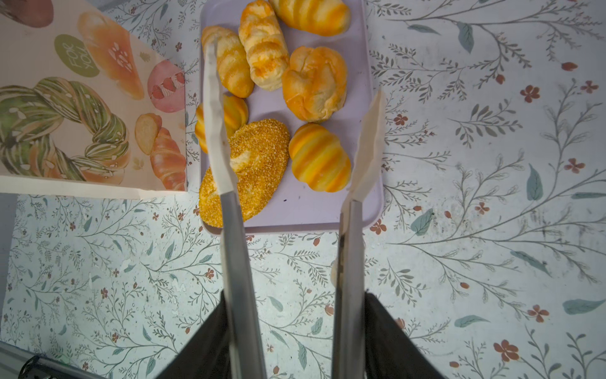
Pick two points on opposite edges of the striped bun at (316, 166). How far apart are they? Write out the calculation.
Real size ≈ 6.4 cm
Edge pixels: (305, 183), (336, 136)
Size in pixels = sqrt((336 - 305)^2 + (183 - 136)^2) = 56 px
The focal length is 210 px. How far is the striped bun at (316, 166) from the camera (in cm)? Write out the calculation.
Distance from the camera = focal length * real size / size in pixels = 210 * 6.4 / 56 = 24.0 cm
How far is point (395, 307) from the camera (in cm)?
24.6
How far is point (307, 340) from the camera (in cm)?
27.4
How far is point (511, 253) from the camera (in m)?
0.218
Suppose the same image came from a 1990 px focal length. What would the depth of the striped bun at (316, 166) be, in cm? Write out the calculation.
Distance from the camera = focal length * real size / size in pixels = 1990 * 6.4 / 56 = 227.4 cm
